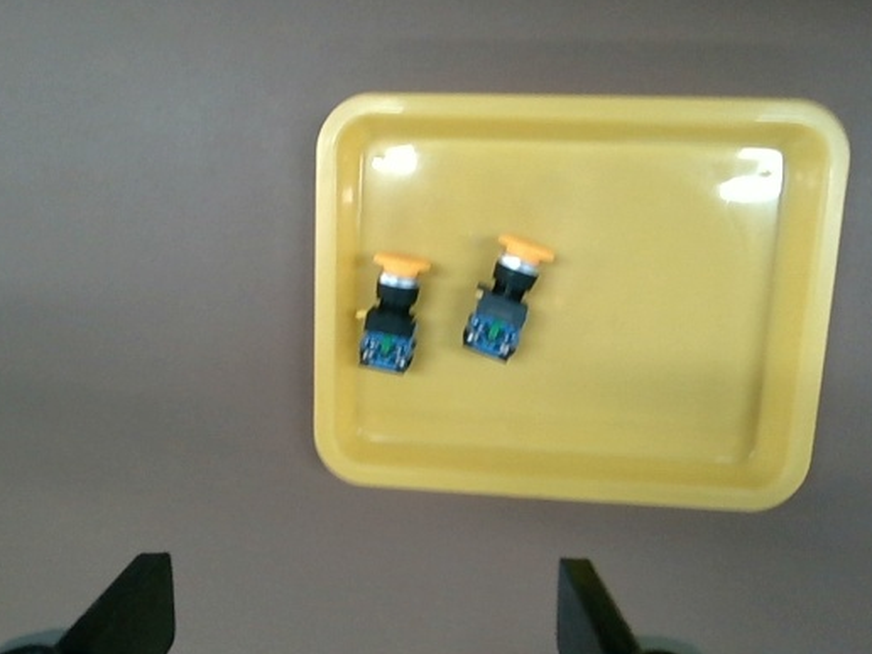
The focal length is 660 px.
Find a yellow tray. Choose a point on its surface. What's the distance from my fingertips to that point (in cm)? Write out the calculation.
Where the fingertips would meet: pixel (371, 572), depth ≈ 16.4 cm
Yellow tray: pixel (659, 382), depth ≈ 45.6 cm
Ahead = object depth − fingertip depth = 45.6 − 16.4 = 29.2 cm
Right of the fingertips ≈ 18.2 cm
Down from the fingertips ≈ -2.6 cm
Straight-line distance = √(ahead² + right² + down²) = √(29.2² + 18.2² + (-2.6)²) = 34.5 cm
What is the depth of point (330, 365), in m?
0.459
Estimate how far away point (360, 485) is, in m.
0.490
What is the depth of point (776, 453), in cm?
43.8
